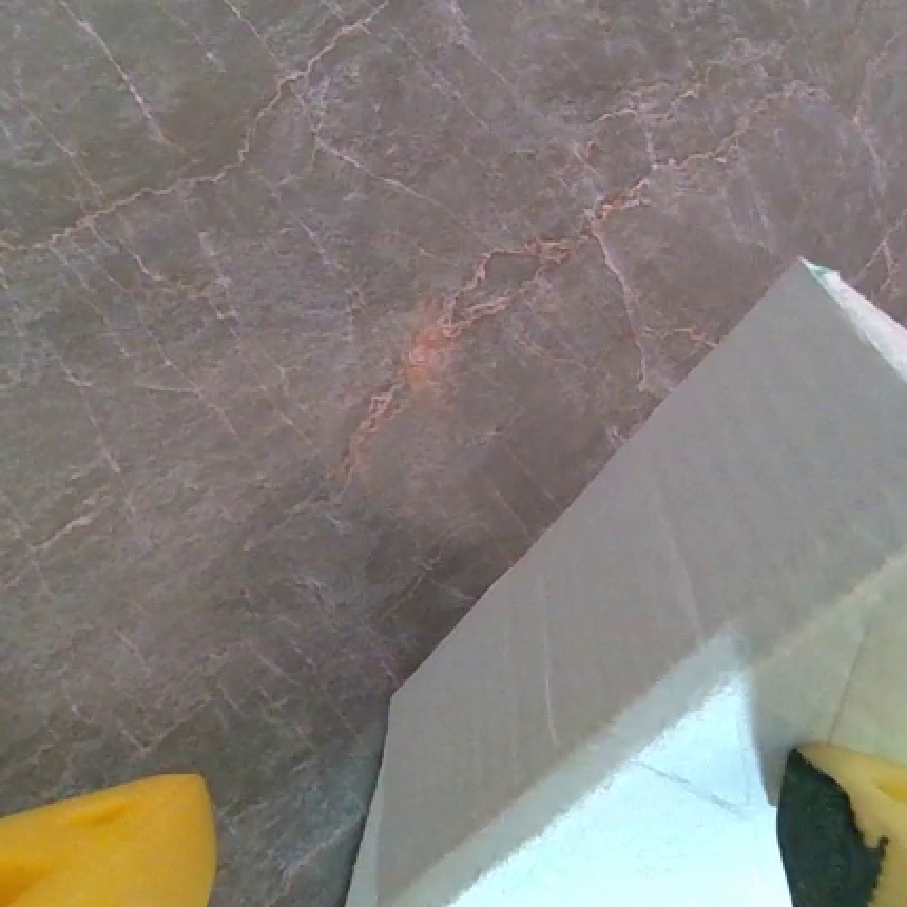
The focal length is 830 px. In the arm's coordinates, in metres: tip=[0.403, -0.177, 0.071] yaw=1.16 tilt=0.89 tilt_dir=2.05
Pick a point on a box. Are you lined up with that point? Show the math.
Box: pixel (707, 587)
Spot straight below the gripper: (286, 748)
Error right in the picture: about 0.016 m
Error up in the picture: about 0.022 m
Picture right, in the arm's axes = (cos(yaw), sin(yaw)) = (cos(1.16), sin(1.16)) = (0.399, 0.917)
Picture up, in the arm's axes = (-sin(yaw), cos(yaw)) = (-0.917, 0.399)
Move = error right * picture right + error up * picture up = 0.016 * (0.399, 0.917) + 0.022 * (-0.917, 0.399) = (-0.014, 0.023) m
Target = tip + move = (0.403, -0.177) + (-0.014, 0.023) = (0.389, -0.154) m
Distance to move = sqrt((-0.014)^2 + 0.023^2) = 0.027 m
Lined up (within 0.02 m)? 0.027 >= 0.02, so no
